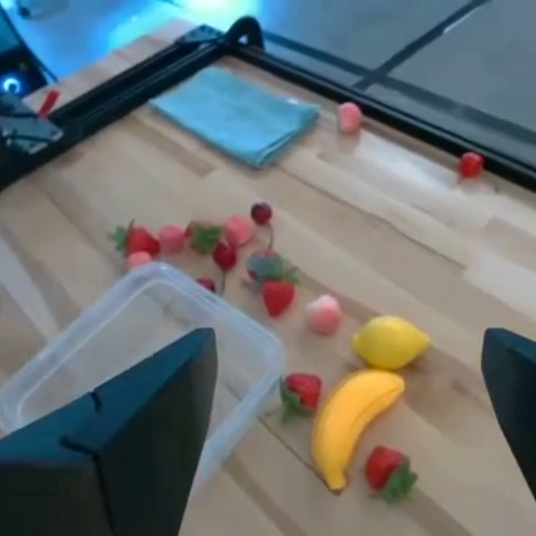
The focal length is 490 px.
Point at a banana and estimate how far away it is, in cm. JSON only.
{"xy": [352, 422], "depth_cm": 36.1}
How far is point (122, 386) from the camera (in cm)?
7.5
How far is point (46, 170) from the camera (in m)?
0.64
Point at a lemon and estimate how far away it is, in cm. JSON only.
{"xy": [390, 343], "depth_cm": 38.8}
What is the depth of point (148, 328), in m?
0.46
